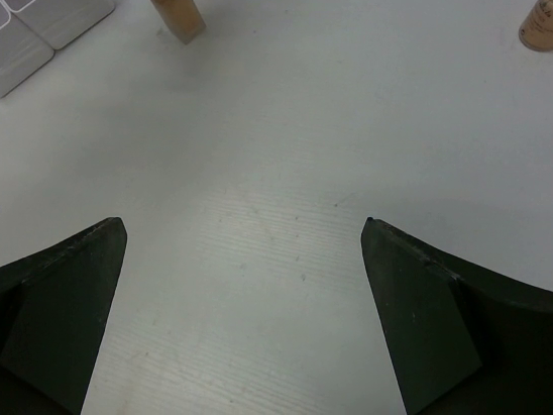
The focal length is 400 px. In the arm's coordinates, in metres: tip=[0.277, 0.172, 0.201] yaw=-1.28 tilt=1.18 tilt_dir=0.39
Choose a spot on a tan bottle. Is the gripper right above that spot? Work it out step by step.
Tan bottle: at (543, 30)
Where the gripper would land: (299, 267)
Error right in the picture ≈ 0.211 m
Error up in the picture ≈ 0.183 m
Picture right, in the arm's axes = (cos(yaw), sin(yaw)) = (cos(-1.28), sin(-1.28)) = (0.287, -0.958)
Picture up, in the arm's axes = (-sin(yaw), cos(yaw)) = (0.958, 0.287)
Move = error right · picture right + error up · picture up = 0.211 · (0.287, -0.958) + 0.183 · (0.958, 0.287) = (0.236, -0.150) m
Target = tip + move = (0.277, 0.172) + (0.236, -0.150) = (0.513, 0.022) m
Length of the move = √(0.236² + (-0.150)²) = 0.280 m
Lined up (within 0.02 m)? 0.280 ≥ 0.02, so no
